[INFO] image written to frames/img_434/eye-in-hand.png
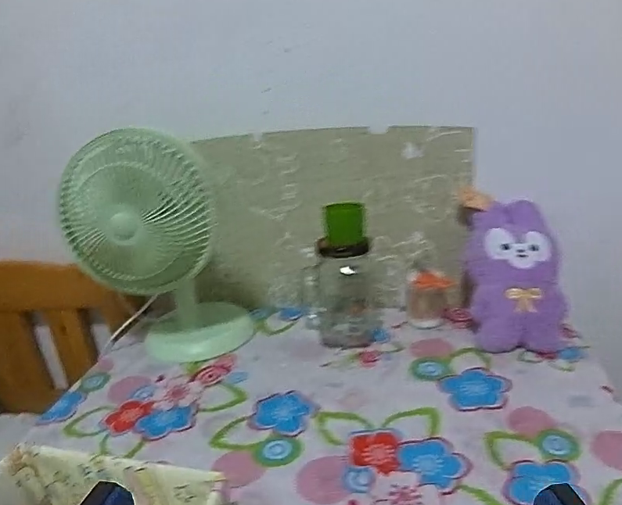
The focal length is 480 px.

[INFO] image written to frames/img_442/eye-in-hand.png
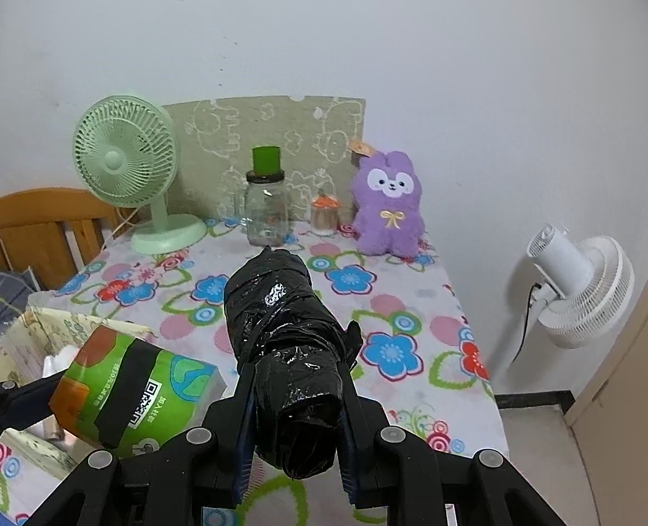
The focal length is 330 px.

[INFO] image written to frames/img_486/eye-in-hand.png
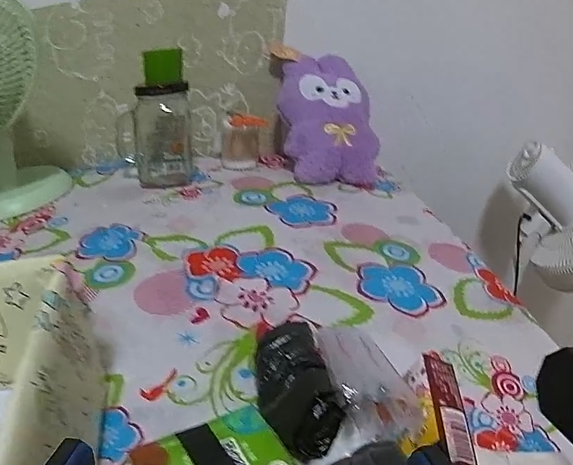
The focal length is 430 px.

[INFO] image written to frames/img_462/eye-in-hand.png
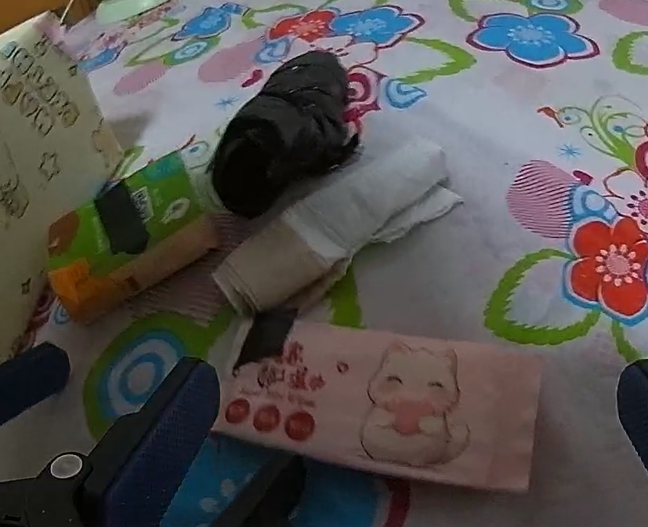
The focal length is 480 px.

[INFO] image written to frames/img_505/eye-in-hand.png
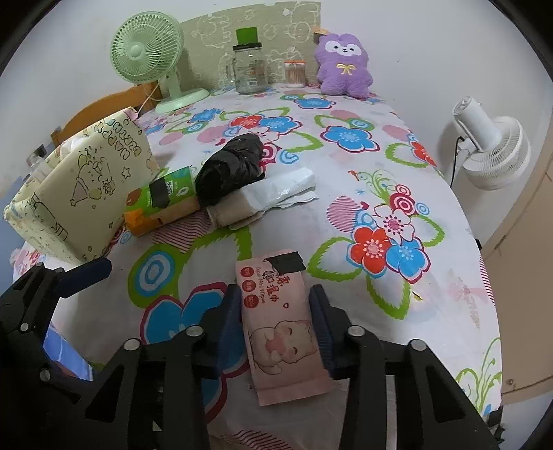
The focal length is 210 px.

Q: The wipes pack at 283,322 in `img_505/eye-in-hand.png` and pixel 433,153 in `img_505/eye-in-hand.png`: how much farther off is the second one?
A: approx. 0.466 m
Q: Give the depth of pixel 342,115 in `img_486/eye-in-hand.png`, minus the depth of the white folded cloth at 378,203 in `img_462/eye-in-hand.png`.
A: 0.420 m
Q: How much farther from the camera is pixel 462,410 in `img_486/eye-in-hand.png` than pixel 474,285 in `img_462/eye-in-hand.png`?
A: 0.036 m
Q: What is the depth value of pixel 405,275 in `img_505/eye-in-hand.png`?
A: approx. 0.128 m
